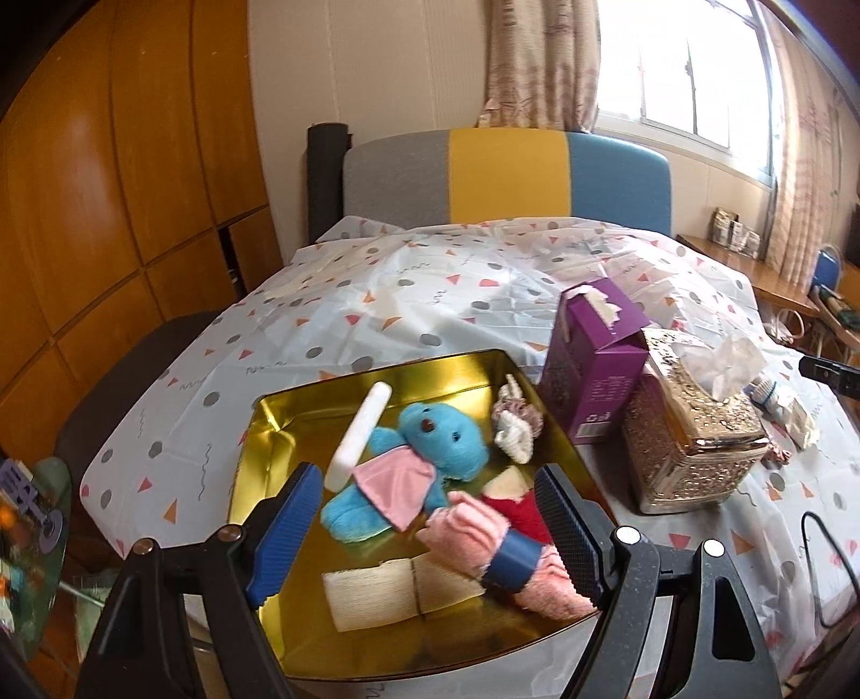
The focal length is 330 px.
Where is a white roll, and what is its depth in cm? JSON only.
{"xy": [360, 435], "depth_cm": 25.9}
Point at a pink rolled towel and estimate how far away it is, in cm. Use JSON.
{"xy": [473, 537], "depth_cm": 17.8}
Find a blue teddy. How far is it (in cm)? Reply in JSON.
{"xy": [436, 435], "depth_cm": 24.4}
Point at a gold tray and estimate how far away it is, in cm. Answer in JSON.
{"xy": [301, 430], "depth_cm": 35.4}
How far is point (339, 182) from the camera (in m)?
1.04
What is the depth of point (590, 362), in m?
0.25
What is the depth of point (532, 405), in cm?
29.8
